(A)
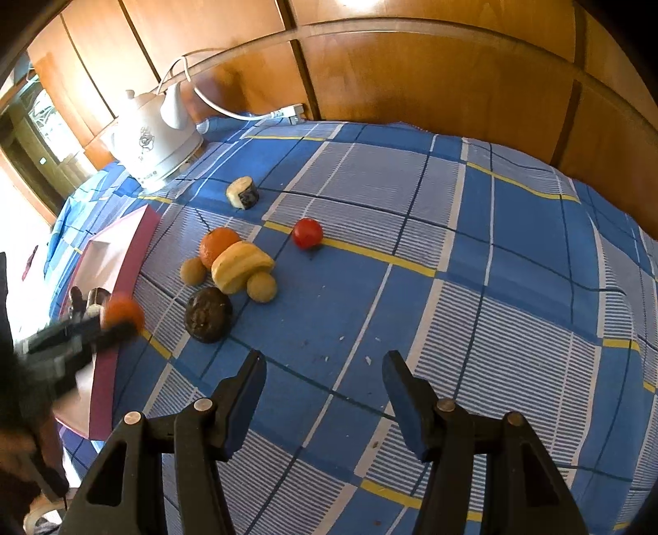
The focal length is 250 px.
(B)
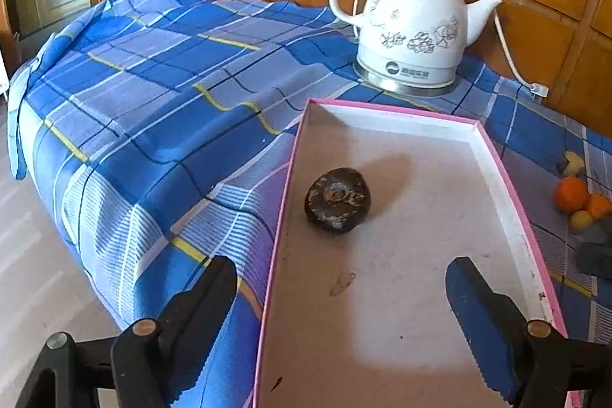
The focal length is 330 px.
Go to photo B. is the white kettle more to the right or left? right
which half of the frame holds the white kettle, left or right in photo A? left
